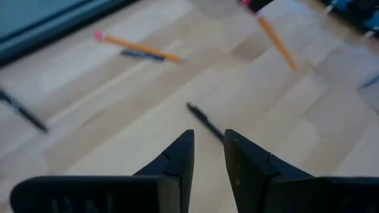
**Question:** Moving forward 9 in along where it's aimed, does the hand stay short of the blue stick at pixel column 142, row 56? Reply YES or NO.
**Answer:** YES

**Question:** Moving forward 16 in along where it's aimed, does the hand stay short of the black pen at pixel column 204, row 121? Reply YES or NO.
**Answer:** NO

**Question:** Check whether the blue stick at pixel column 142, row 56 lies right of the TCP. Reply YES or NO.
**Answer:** NO

